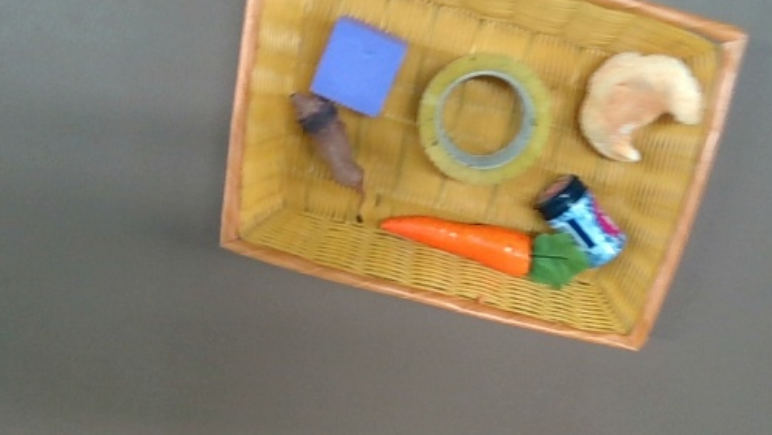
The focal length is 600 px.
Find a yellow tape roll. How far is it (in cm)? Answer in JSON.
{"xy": [505, 163], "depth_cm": 51.9}
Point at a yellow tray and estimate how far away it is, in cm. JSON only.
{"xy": [454, 3], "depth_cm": 52.2}
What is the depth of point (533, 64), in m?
0.540
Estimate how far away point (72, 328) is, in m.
0.624
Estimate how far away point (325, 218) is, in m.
0.577
